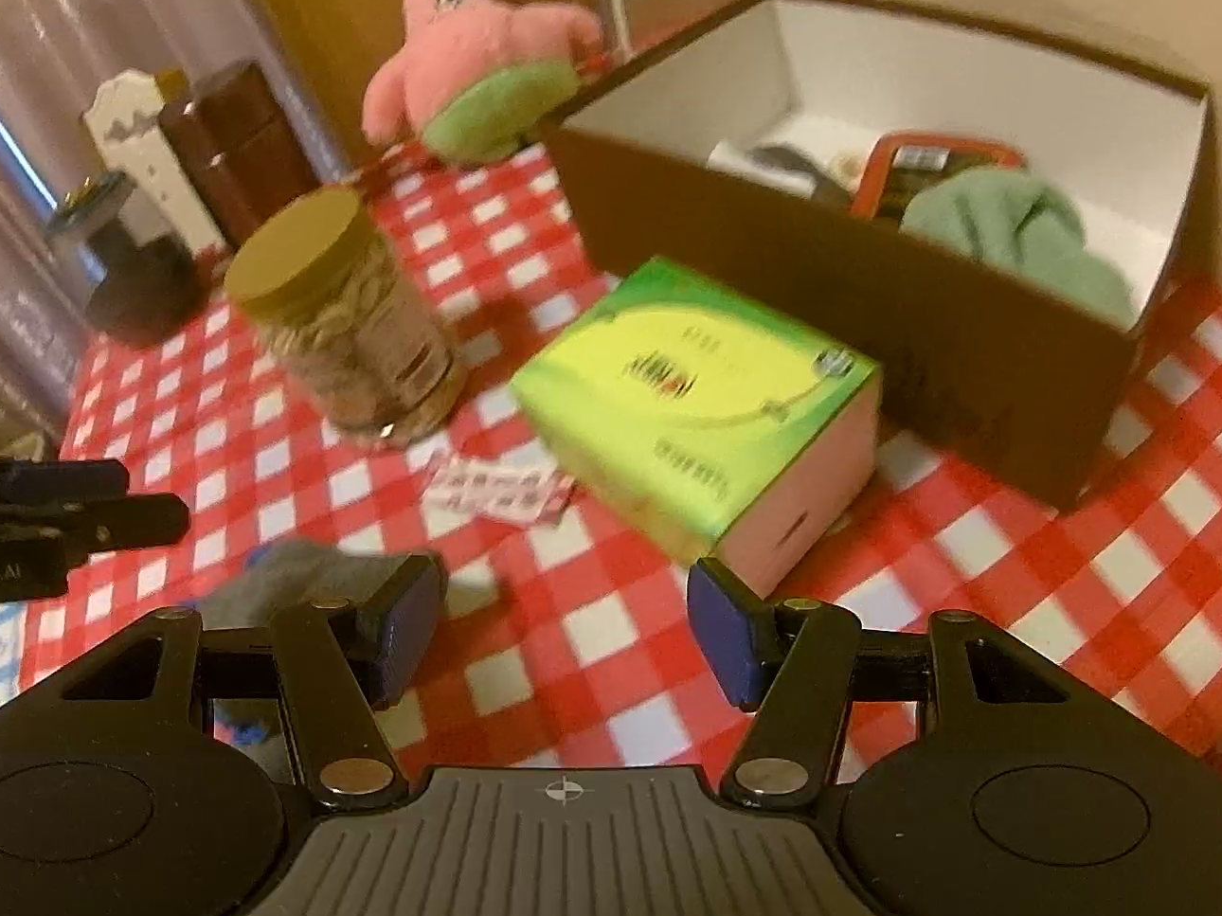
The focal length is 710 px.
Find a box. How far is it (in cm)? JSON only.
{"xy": [709, 416], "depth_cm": 26.0}
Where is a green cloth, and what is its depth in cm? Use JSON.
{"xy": [482, 125], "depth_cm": 58.7}
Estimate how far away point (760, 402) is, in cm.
25.6
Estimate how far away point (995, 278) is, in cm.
21.6
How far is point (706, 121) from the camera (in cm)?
48.3
